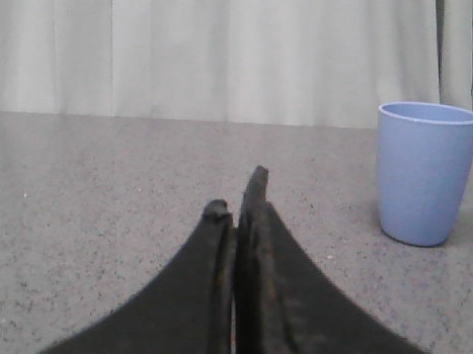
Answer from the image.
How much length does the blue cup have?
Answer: Probably 124 millimeters.
